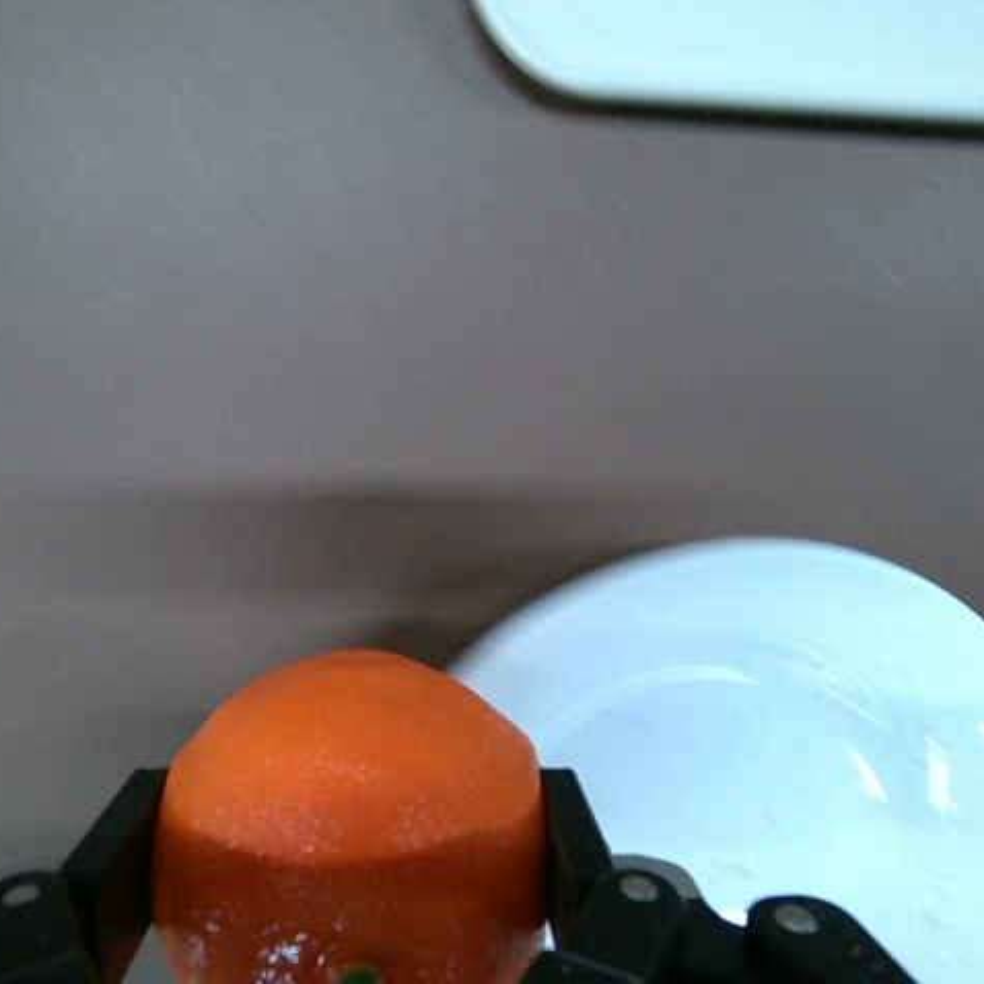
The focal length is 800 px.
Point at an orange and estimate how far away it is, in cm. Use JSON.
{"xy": [348, 820], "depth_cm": 12.2}
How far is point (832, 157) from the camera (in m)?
0.222
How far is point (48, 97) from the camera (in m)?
0.197
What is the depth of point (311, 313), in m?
0.214
